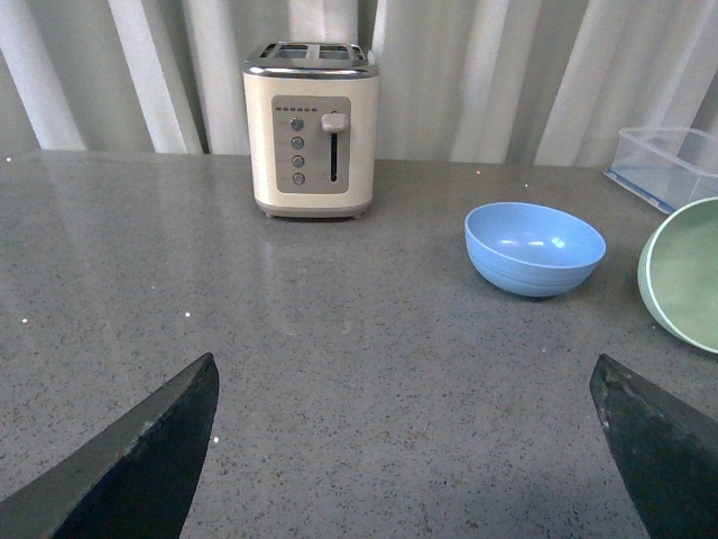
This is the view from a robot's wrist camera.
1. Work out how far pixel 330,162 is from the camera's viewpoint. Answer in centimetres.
51 cm.
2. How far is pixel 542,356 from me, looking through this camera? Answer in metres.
0.37 m.
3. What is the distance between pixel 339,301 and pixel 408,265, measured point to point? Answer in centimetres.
10 cm.
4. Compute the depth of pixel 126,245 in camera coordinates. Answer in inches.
20 in.
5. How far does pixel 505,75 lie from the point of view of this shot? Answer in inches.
28 in.
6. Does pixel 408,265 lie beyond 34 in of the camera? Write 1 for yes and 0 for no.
0
